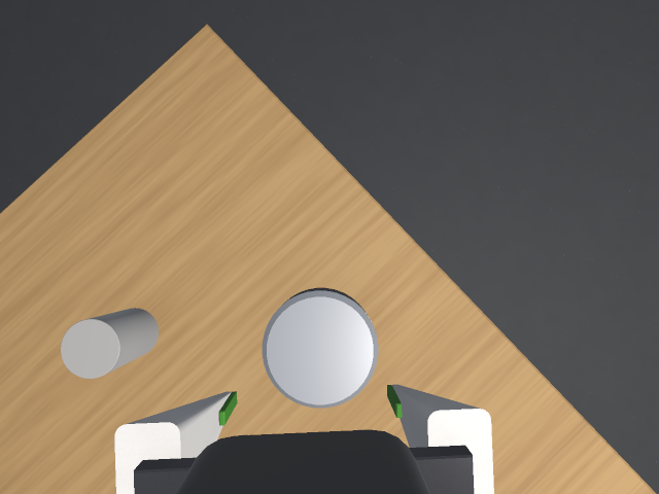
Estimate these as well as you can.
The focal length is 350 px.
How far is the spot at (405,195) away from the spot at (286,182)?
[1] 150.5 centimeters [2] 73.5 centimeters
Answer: [2]
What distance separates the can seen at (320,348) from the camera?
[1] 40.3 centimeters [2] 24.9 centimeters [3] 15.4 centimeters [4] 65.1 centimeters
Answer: [2]
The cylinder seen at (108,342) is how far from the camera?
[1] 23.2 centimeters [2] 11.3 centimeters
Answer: [1]
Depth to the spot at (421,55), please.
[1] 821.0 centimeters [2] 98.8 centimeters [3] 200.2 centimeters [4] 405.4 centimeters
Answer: [2]
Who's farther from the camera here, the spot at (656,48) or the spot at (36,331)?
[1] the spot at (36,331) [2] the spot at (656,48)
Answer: [2]
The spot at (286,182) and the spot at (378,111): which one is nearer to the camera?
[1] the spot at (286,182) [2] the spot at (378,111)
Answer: [1]
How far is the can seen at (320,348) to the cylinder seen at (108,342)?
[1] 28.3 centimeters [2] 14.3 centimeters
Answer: [2]
